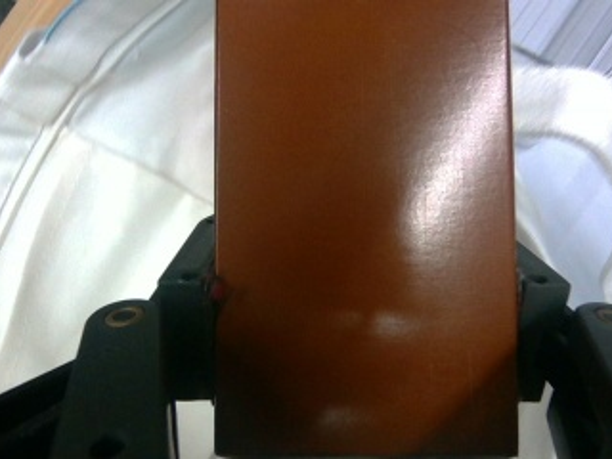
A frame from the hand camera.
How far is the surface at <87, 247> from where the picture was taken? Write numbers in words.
twenty-three centimetres
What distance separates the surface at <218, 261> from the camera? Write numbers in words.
eight centimetres
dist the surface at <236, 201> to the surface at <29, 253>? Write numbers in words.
eighteen centimetres
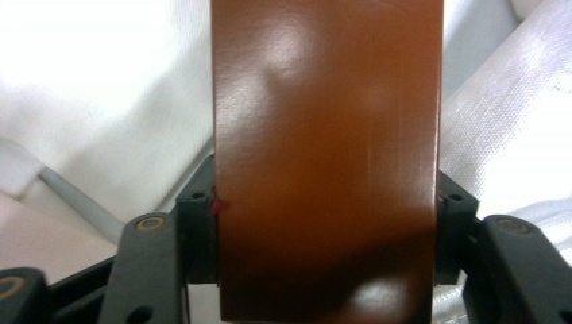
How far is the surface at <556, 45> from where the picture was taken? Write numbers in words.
nine centimetres
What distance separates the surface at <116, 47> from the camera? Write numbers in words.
twelve centimetres
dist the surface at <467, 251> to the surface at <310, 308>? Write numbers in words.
four centimetres
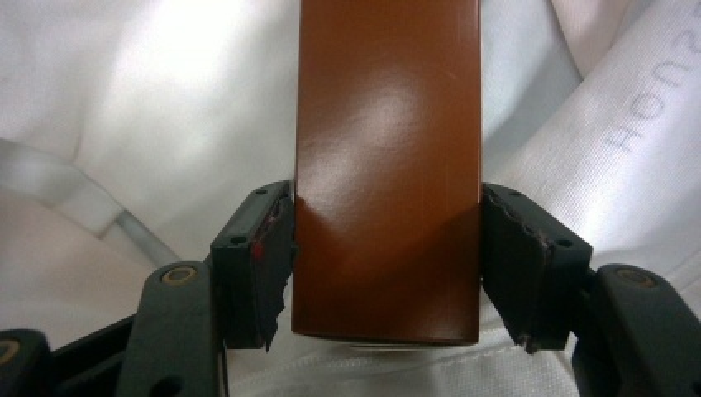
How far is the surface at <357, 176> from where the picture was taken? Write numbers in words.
nine centimetres
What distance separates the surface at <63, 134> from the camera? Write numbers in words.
fourteen centimetres
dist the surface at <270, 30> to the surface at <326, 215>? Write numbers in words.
eleven centimetres
